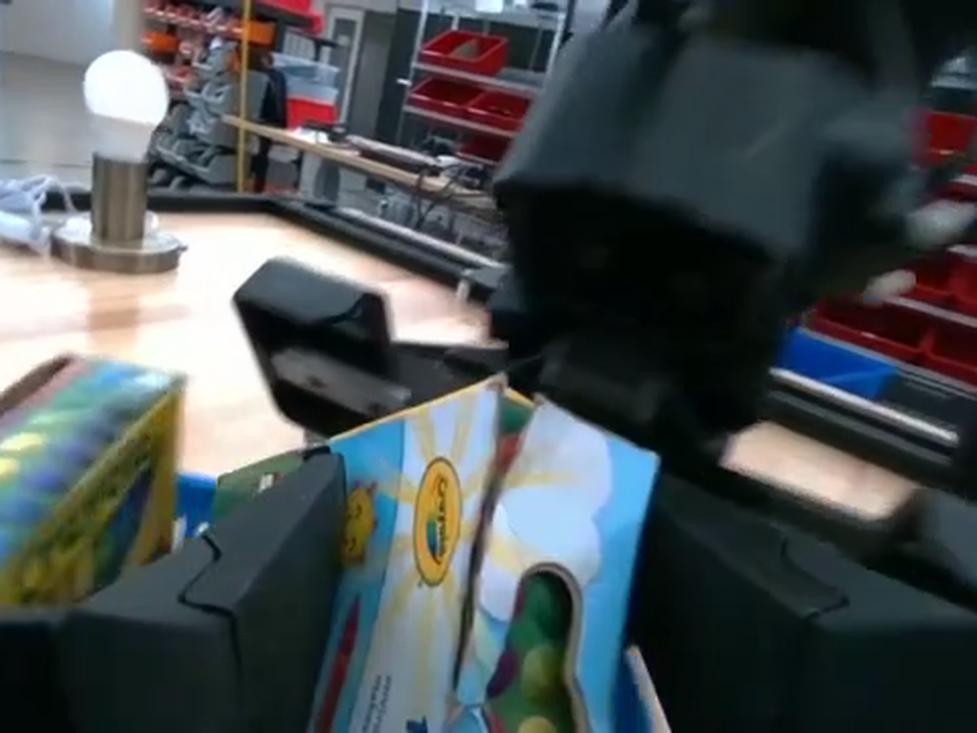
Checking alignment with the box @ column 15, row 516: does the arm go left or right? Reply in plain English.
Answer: My answer: left.
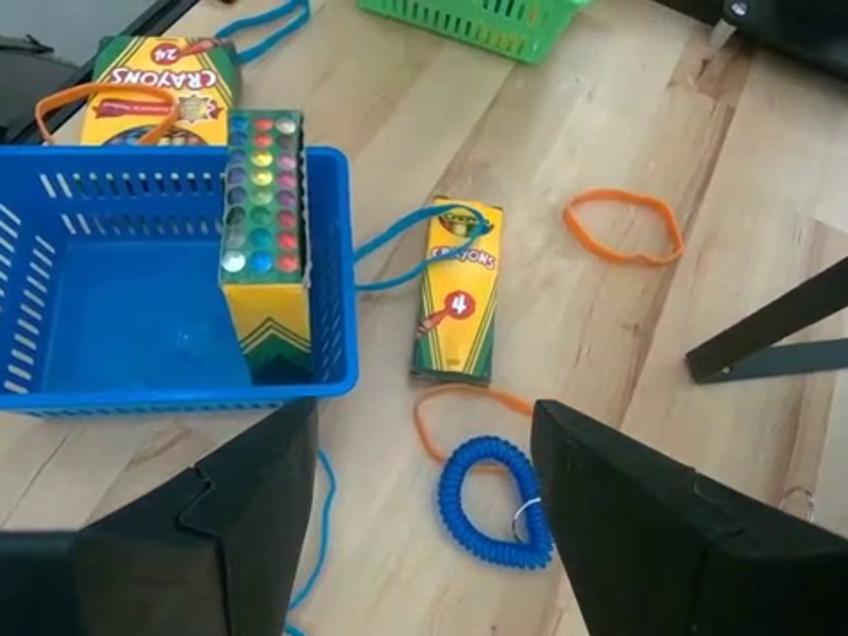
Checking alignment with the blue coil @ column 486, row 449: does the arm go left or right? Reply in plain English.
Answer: My answer: right.
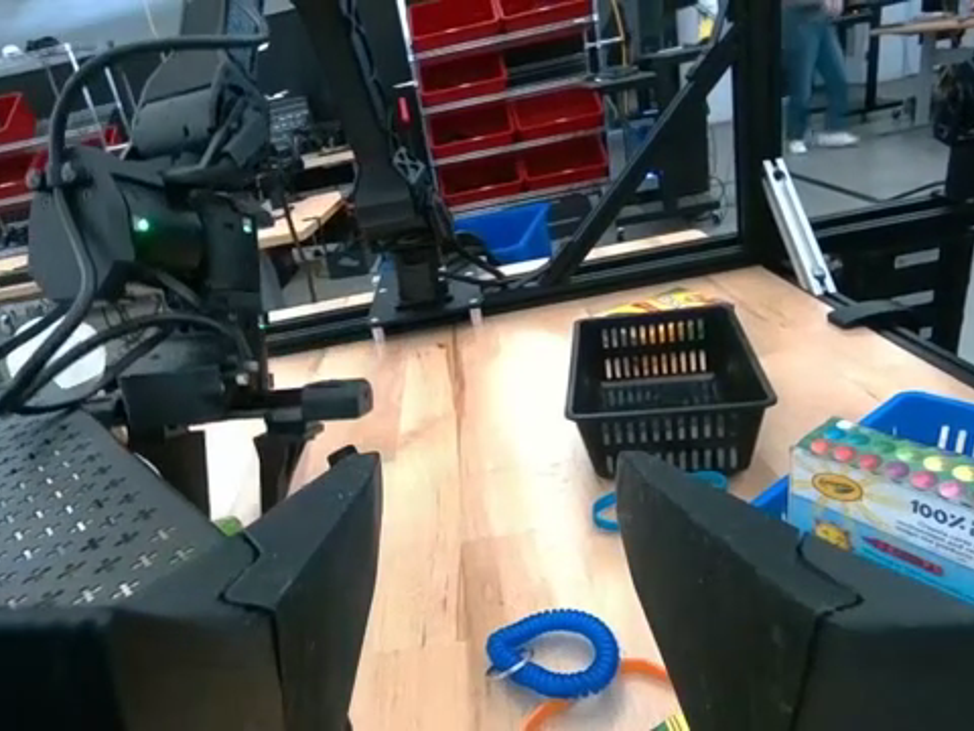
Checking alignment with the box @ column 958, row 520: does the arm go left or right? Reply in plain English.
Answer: My answer: right.
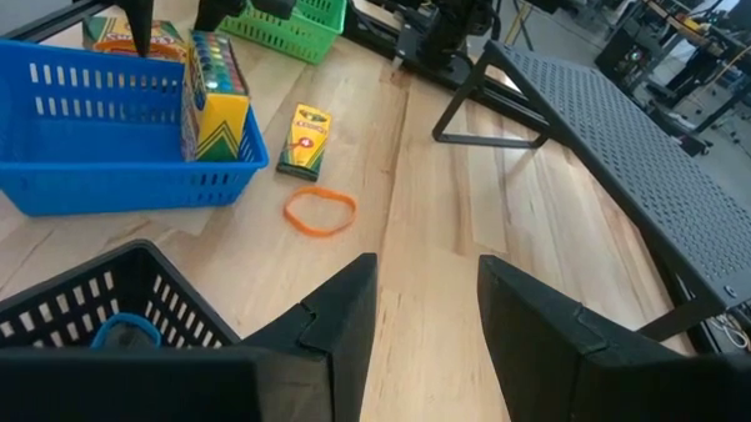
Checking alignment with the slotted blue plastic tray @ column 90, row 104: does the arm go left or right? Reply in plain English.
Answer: My answer: left.
